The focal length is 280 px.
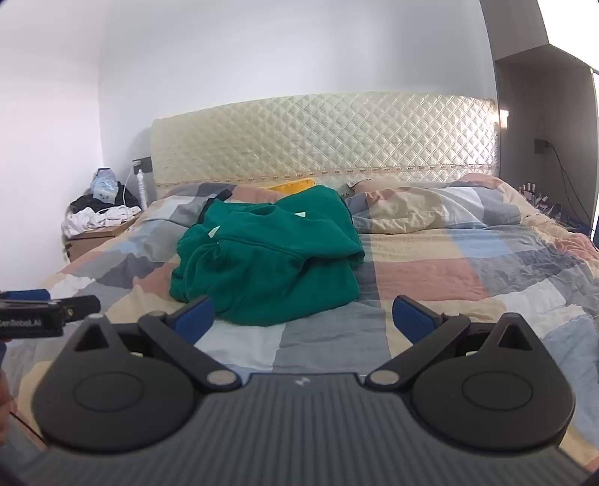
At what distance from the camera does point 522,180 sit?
47.57 inches

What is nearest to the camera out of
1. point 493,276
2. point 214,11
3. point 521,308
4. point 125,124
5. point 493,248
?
point 521,308

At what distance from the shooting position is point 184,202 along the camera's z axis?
1.020 metres

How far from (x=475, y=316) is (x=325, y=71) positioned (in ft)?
4.152

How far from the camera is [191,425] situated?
4.1 cm

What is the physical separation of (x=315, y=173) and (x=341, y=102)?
35.0 centimetres

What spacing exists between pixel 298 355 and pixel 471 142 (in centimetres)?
130.0

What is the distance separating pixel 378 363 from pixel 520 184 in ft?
4.923

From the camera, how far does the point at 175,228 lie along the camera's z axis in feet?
2.831

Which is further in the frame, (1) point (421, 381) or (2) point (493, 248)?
(2) point (493, 248)

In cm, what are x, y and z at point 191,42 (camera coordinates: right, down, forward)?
(-63.8, -106.3, 118.6)

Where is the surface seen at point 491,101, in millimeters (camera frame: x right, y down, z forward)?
(994, -693, 1106)

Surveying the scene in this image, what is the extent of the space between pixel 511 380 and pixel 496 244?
2.578ft

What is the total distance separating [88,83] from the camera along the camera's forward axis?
1.166 metres

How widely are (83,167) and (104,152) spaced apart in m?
0.209

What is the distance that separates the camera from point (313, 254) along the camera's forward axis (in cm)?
48.0

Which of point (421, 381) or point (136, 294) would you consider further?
point (136, 294)

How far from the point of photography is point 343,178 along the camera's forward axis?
4.006ft

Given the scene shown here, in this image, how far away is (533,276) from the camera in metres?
0.465

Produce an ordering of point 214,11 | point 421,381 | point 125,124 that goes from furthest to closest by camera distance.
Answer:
point 125,124 → point 214,11 → point 421,381

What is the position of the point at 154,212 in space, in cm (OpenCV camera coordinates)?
(-62.8, -7.8, 102.6)

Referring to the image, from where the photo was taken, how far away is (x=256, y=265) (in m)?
0.459

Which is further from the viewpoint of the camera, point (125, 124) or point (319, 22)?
point (125, 124)
